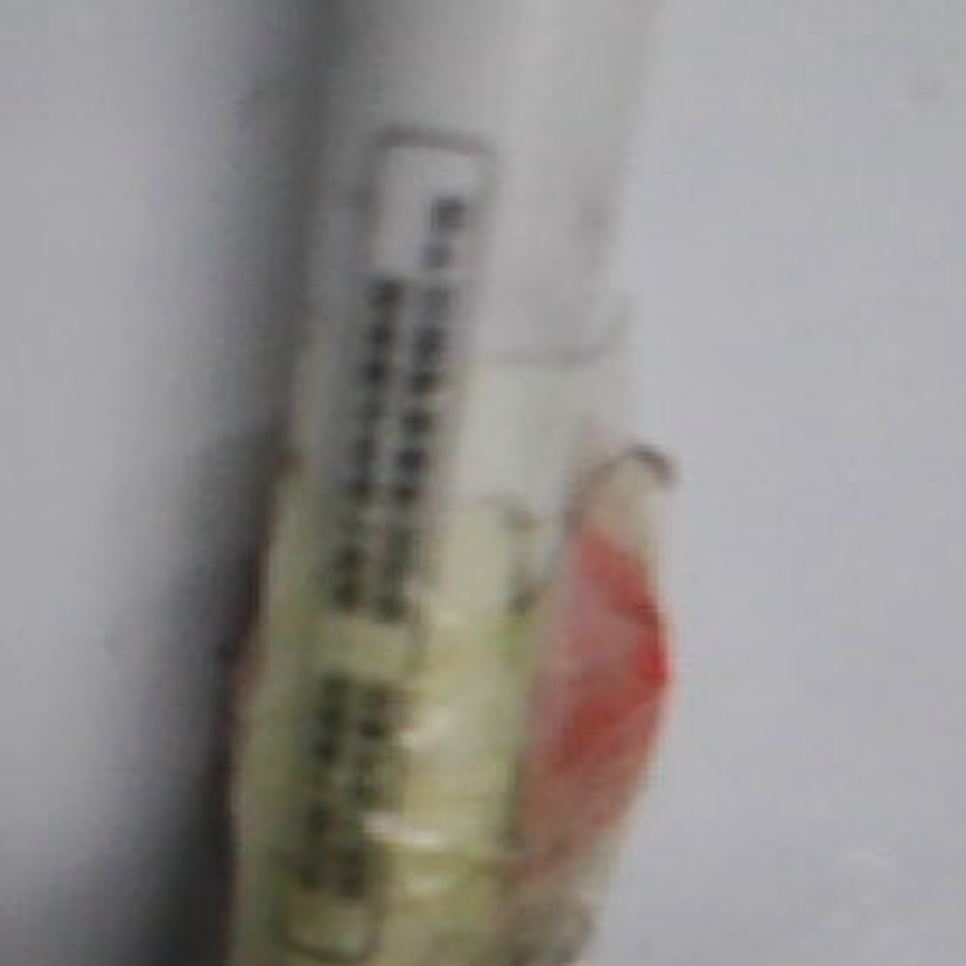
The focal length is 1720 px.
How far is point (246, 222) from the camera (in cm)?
10.0
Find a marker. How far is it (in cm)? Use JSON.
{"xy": [460, 327], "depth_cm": 8.7}
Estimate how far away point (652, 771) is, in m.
0.127
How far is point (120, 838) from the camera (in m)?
0.117
